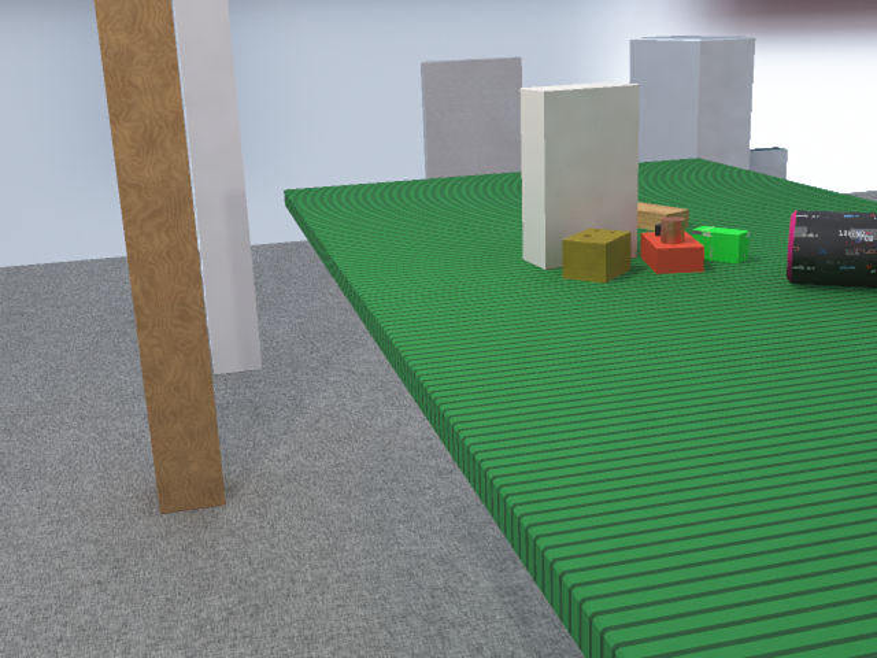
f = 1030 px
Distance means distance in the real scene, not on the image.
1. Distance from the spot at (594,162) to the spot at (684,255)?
5.6 in
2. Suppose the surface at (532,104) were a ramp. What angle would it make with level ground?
90°
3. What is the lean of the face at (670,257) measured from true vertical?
0°
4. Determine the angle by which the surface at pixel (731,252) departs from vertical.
0°
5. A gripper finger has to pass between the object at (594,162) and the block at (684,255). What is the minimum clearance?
0.2 in
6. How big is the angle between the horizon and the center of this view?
17°
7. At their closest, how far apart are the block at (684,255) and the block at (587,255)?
0.9 in
